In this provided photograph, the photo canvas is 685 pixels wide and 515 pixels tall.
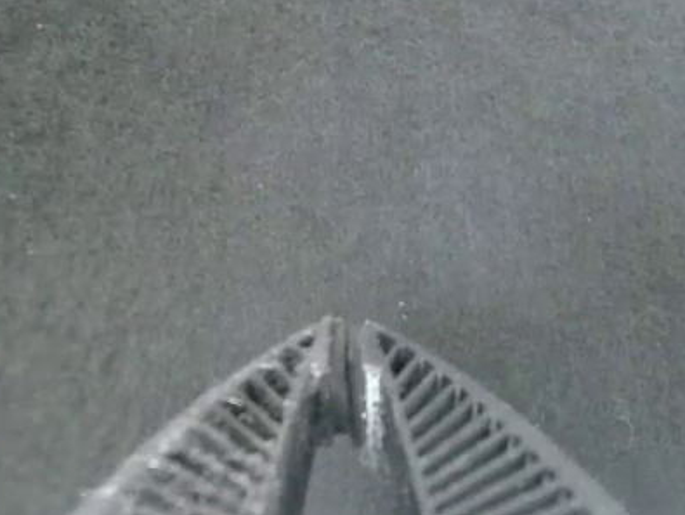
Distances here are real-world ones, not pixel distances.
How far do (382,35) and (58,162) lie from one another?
0.262ft

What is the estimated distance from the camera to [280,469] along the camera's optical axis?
10.3cm

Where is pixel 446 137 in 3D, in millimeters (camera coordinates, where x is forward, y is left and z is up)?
(186, -25, 29)

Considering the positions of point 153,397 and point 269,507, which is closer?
point 269,507

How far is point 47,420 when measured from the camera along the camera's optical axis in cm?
15.2

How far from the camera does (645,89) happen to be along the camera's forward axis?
0.200 metres

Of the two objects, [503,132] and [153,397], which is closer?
[153,397]

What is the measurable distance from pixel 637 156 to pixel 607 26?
38 mm

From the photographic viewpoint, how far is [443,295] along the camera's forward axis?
6.80 inches

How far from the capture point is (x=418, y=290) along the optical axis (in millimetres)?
172

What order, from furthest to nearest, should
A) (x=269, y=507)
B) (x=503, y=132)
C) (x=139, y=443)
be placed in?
(x=503, y=132), (x=139, y=443), (x=269, y=507)

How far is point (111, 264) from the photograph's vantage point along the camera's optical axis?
0.164 m

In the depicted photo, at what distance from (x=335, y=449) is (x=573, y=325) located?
0.201 feet

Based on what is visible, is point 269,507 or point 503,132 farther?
point 503,132

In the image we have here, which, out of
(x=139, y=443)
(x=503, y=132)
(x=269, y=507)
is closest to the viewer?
(x=269, y=507)

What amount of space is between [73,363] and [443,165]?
0.089m

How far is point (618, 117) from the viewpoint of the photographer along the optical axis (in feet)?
0.643

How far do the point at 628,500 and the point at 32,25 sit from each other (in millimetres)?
165

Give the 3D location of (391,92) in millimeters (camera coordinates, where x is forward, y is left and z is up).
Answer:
(187, -12, 39)

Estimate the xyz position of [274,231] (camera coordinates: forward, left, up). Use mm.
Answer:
(171, 14, 6)

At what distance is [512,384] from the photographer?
0.554ft

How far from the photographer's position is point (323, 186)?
0.176 m

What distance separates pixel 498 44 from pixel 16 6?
0.112 m
